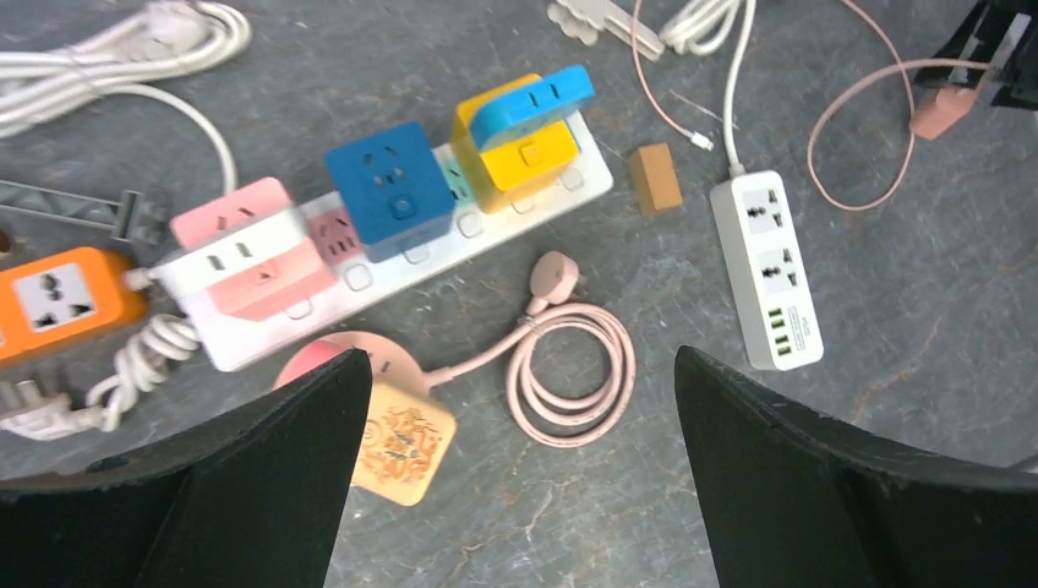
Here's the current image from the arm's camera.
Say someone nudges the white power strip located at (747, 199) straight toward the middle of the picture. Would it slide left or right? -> Left.
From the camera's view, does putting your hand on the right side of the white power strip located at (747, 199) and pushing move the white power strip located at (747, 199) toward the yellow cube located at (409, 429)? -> Yes.
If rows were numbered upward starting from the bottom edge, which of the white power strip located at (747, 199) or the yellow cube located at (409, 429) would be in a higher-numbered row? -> The white power strip.
